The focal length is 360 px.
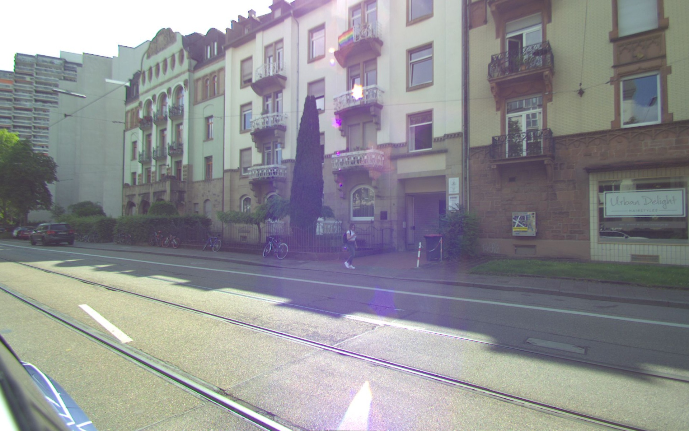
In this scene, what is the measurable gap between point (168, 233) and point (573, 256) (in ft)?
71.6

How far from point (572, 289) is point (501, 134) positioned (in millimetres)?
9434

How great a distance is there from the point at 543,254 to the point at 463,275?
619cm

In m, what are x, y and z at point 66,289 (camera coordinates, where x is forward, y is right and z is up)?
(8.31, -6.32, -1.69)

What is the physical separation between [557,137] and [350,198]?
10848mm

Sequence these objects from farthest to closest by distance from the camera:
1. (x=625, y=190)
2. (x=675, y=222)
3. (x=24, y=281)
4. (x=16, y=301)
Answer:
(x=625, y=190), (x=675, y=222), (x=24, y=281), (x=16, y=301)

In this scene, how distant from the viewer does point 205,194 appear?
31239mm

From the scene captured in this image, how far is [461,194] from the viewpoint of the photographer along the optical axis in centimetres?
1726

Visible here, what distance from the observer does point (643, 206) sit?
43.6ft

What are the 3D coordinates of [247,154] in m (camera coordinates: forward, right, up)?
(28.32, -7.29, 4.60)

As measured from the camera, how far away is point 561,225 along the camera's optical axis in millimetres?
14900

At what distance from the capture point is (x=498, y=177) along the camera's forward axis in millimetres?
16164

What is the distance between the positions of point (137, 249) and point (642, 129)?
27014mm

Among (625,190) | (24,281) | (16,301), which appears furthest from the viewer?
(625,190)

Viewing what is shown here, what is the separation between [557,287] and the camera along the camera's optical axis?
29.4ft

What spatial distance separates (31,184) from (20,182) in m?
1.33

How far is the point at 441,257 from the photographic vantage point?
14410mm

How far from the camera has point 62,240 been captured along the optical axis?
27012mm

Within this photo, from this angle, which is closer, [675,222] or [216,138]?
[675,222]

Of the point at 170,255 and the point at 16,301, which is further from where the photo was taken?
the point at 170,255

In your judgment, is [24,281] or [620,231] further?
[620,231]

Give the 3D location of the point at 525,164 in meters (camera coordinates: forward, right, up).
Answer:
(15.75, 8.21, 2.12)

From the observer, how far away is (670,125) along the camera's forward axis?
12897 millimetres
